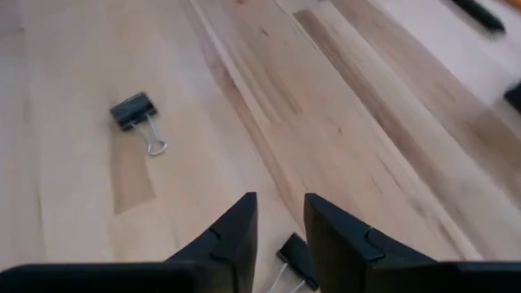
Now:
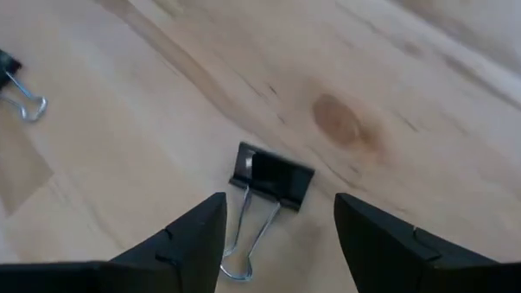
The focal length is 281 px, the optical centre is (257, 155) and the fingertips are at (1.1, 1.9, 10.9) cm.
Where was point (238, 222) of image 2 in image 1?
[271, 282]
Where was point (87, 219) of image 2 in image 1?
[168, 238]
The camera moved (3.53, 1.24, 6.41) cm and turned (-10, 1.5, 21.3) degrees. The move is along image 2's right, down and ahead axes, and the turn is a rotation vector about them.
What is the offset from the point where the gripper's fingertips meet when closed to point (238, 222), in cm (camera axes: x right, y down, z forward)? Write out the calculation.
Match in image 1: (271, 282)
Lens distortion: small
With the camera's turn undone = (271, 282) rotated by (10, -1.5, -21.3) degrees = (297, 216)
Disparity in x = 297 - 238 = 59 px
Pixels from centre = 297 - 257 = 40 px
Depth = (focal length * move right - pixels from centre * move ahead) / disparity = (281 * 3.53 - 40 * 6.41) / 59 = (991.93 - 256.4) / 59 = 735.53 / 59 = 12.5 cm
Right of the camera = (x - centre x) * depth / focal length = (238 - 257) * 12.5 / 281 = -0.8 cm
Down from the camera = (y - centre y) * depth / focal length = (222 - 155) * 12.5 / 281 = 3.0 cm
From the fingertips = (right, down, depth) - fingertips = (-0.8, 3.0, 12.5) - (1.1, 1.9, 10.9) = (-1.9, 1.1, 1.6) cm
If I closed now, would that point be between the fingertips? maybe
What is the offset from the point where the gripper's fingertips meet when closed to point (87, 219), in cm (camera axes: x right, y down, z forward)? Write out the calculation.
Match in image 1: (168, 238)
Lens distortion: small
With the camera's turn undone = (168, 238) rotated by (10, -1.5, -21.3) degrees = (190, 215)
Disparity in x = 190 - 87 = 103 px
Pixels from centre = 190 - 257 = -67 px
Depth = (focal length * move right - pixels from centre * move ahead) / disparity = (281 * 3.53 - (-67) * 6.41) / 103 = (991.93 - (-429.47)) / 103 = 1421.4 / 103 = 13.8 cm
Right of the camera ~ -8.5 cm
Down from the camera ~ 3.2 cm
From the fingertips = (right, down, depth) - fingertips = (-8.5, 3.2, 13.8) - (1.1, 1.9, 10.9) = (-9.6, 1.3, 2.9) cm
If I closed now, would that point be between the fingertips? no
